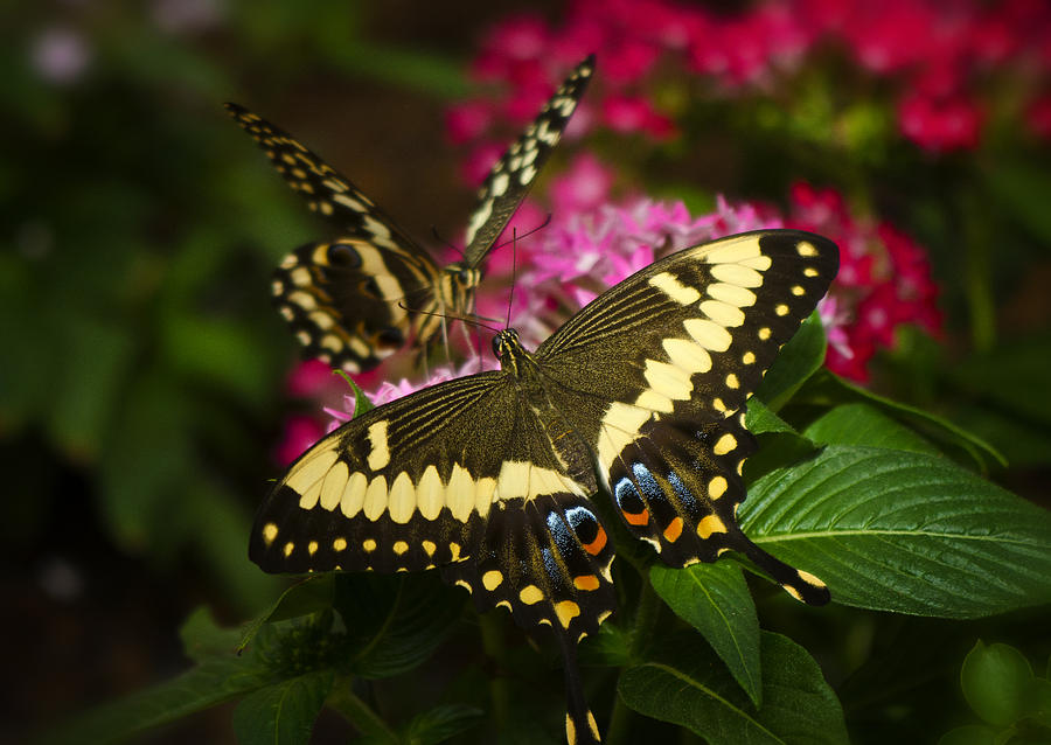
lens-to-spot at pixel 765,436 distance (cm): 17.1
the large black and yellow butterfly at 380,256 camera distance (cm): 24.0
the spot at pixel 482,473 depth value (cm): 17.3
